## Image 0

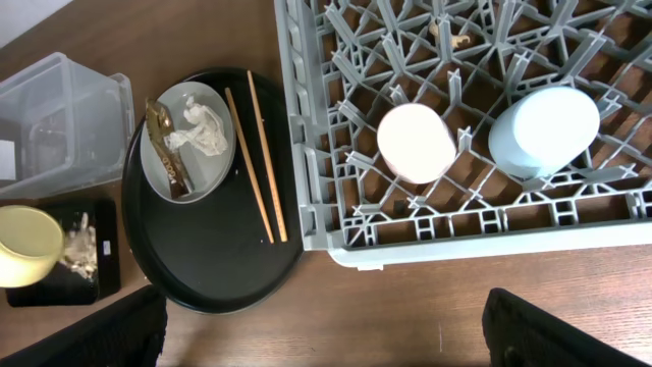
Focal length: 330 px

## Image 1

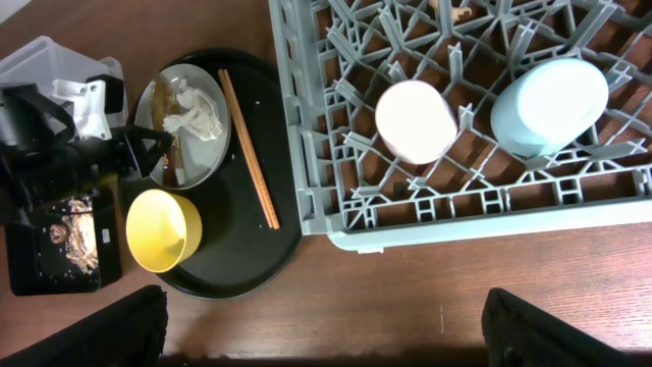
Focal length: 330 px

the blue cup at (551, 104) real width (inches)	2.5
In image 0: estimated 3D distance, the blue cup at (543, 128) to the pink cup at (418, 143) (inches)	3.7
